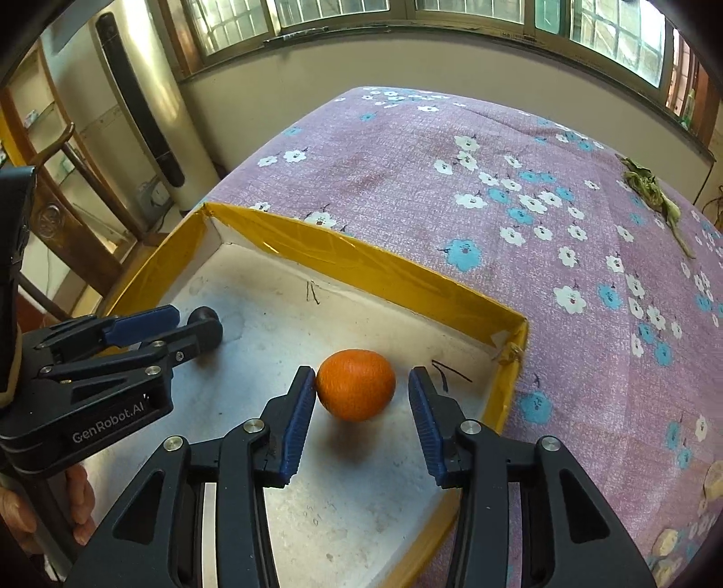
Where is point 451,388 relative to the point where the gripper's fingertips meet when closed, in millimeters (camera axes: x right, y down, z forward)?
(46, 8, 3)

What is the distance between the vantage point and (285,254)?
7.04 inches

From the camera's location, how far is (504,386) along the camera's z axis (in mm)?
97

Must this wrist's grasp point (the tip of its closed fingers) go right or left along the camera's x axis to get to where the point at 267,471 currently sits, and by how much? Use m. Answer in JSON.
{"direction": "left", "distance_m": 0.026}

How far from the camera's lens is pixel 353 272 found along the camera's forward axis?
0.509ft

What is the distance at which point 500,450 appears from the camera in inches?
2.51

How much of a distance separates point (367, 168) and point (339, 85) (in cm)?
105.9

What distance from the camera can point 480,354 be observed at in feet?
0.455

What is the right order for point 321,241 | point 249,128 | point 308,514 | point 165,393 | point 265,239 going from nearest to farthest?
point 165,393, point 308,514, point 321,241, point 265,239, point 249,128

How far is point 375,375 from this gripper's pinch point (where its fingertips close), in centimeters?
1.6

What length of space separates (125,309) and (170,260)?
52 millimetres

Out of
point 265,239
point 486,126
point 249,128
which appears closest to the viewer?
point 265,239

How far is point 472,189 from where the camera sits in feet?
0.699

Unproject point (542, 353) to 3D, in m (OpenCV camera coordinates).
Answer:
(0.105, 0.030, 0.133)

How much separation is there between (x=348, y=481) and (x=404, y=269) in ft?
0.351

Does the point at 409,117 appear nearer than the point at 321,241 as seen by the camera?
No

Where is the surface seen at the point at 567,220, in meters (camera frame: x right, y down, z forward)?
(0.181, -0.070, 0.184)

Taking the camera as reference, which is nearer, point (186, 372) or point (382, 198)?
point (186, 372)

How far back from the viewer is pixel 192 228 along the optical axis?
7.10 inches

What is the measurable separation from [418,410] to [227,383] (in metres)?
0.113

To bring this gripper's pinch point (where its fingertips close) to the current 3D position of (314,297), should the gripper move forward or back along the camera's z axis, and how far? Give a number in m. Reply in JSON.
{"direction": "forward", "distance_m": 0.042}

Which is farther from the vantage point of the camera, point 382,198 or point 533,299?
point 382,198

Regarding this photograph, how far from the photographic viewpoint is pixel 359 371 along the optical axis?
0.376ft

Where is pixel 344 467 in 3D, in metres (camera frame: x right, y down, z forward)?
(-0.007, 0.081, 0.119)

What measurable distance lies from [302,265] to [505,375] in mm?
135

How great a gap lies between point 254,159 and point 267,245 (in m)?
0.171

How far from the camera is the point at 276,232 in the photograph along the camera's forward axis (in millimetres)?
166
